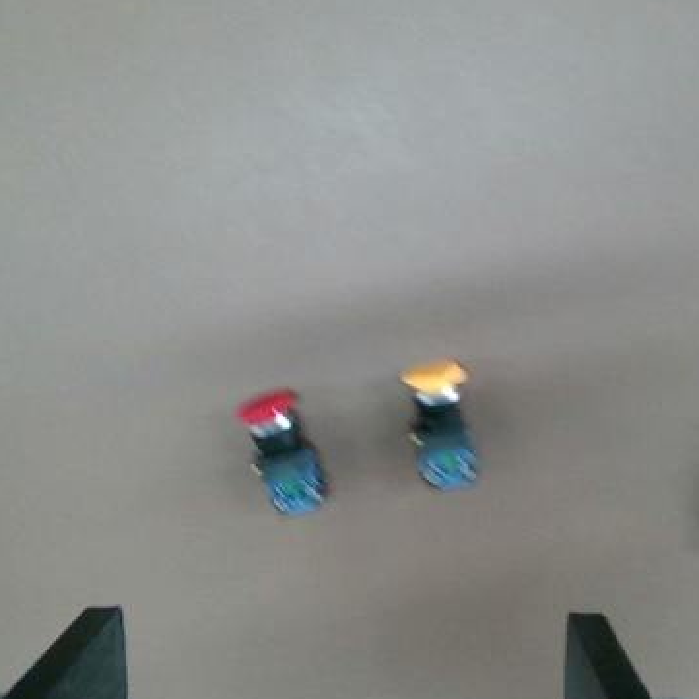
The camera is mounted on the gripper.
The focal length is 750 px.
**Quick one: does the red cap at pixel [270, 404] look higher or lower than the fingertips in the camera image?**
higher

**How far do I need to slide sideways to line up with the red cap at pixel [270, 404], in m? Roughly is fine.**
left: 0.07

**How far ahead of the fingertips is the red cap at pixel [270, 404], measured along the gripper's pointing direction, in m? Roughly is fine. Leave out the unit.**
0.34

